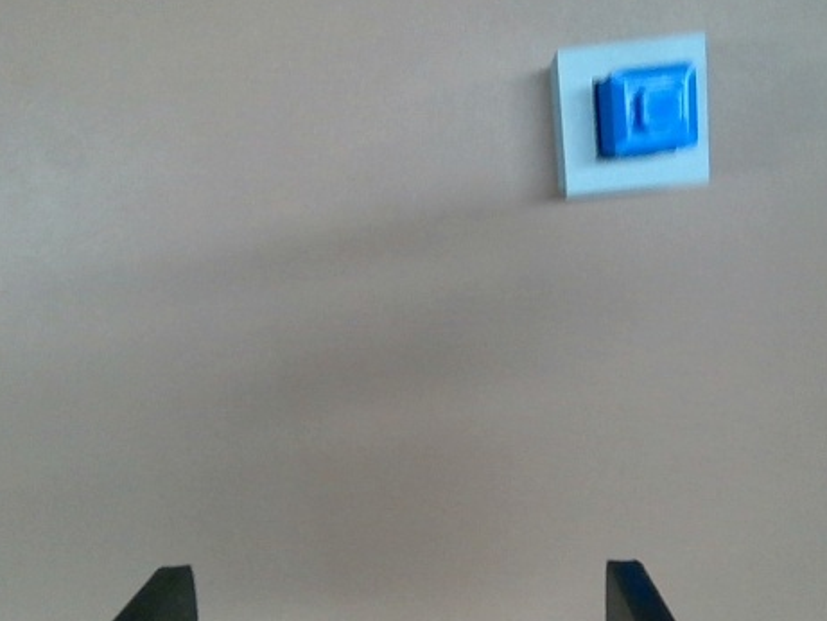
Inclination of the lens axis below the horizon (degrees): 77 deg
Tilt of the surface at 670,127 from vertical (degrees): 75 deg
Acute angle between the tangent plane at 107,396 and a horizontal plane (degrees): 0 deg
